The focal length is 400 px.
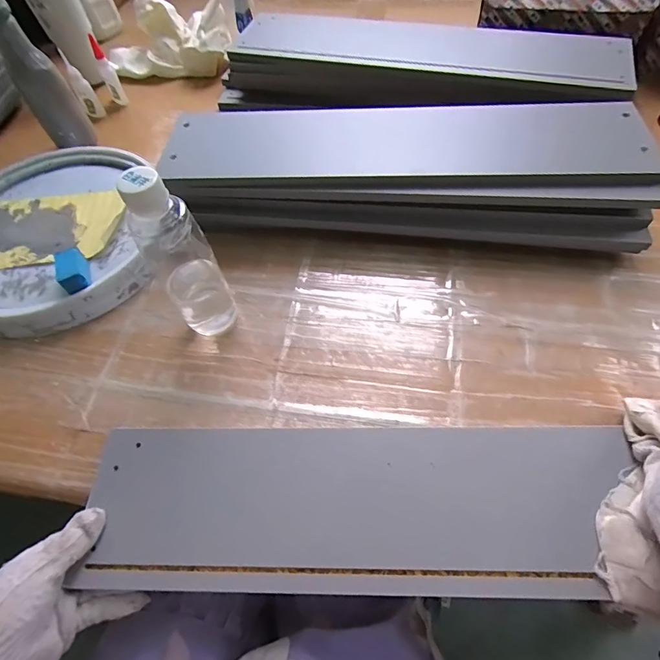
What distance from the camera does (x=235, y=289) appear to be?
0.472m

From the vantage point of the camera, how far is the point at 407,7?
0.818m

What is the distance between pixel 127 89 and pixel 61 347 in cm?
50.5

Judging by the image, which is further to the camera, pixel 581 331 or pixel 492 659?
pixel 492 659

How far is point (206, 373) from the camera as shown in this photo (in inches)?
16.55

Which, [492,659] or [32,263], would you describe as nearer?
[32,263]

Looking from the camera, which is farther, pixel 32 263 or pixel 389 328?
pixel 32 263

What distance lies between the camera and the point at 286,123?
64.3 centimetres

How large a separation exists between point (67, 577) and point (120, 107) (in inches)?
28.20

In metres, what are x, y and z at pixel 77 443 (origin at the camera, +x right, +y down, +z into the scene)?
(-0.242, 0.109, 0.383)

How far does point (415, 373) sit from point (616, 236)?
28.6 cm

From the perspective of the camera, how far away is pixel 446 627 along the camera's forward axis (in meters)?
0.931

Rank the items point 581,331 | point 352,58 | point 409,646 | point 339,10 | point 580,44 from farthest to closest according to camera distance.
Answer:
point 339,10 > point 352,58 > point 580,44 > point 581,331 > point 409,646

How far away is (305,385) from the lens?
1.341ft

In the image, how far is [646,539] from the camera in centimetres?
29.4

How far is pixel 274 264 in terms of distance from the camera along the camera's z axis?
1.622 ft

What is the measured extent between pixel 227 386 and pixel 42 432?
18.4 centimetres

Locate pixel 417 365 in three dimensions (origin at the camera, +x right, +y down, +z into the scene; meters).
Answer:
(0.091, 0.036, 0.413)

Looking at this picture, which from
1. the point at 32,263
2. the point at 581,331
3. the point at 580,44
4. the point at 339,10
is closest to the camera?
the point at 581,331

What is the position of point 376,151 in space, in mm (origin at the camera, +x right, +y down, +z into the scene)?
(86, -334, 745)

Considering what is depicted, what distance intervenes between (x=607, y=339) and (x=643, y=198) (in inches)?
6.28

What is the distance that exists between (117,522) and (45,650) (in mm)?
95

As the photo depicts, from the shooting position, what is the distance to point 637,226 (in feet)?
1.449
